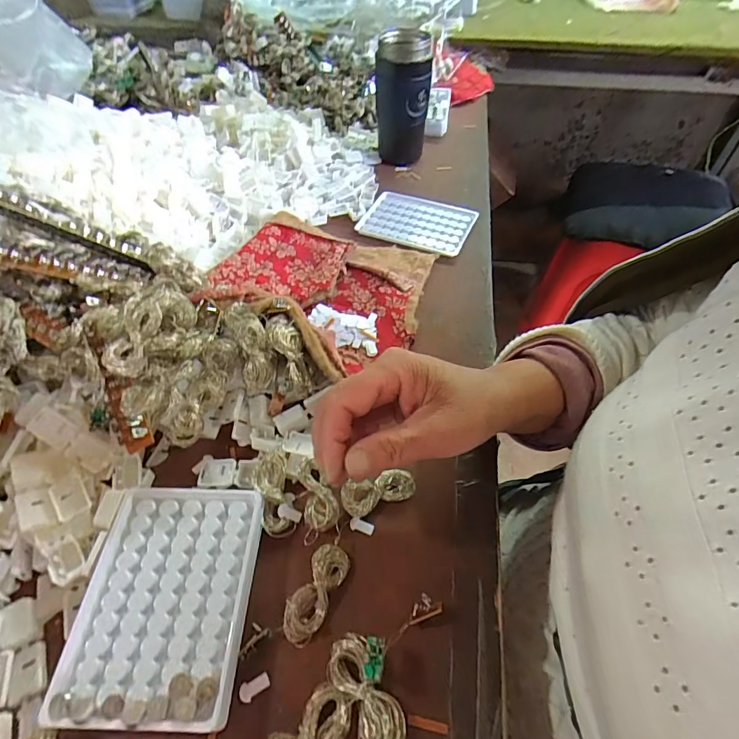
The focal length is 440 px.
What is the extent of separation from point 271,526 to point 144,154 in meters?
0.46

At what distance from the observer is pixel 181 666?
0.25m

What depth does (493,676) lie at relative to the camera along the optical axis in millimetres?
258

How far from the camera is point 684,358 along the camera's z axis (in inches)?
9.44

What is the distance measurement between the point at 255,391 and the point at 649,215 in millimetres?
957

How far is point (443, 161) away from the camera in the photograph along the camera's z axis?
0.65m

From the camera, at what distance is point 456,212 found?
1.823 feet

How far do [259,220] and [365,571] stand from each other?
41.1cm

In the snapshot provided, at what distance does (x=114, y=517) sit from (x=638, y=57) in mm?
1256

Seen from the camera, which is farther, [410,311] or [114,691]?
[410,311]

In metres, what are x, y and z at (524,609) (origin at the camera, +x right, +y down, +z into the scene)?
(0.114, 0.177, 0.324)

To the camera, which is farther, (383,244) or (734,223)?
(383,244)

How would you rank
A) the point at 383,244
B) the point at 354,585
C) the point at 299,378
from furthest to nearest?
the point at 383,244 > the point at 299,378 > the point at 354,585

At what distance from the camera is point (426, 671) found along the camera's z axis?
0.26 metres

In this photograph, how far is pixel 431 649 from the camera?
0.27 m

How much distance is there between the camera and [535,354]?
316 millimetres

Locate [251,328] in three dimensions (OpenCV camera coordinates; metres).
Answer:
(-0.094, -0.033, 0.348)

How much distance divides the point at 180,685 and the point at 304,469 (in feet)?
0.46

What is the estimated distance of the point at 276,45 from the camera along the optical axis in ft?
2.53

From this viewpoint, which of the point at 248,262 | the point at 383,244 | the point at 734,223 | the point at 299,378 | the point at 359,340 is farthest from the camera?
the point at 383,244

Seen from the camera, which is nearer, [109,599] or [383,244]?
[109,599]

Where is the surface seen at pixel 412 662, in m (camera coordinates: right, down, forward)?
(0.026, 0.175, 0.262)

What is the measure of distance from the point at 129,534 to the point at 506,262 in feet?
5.03
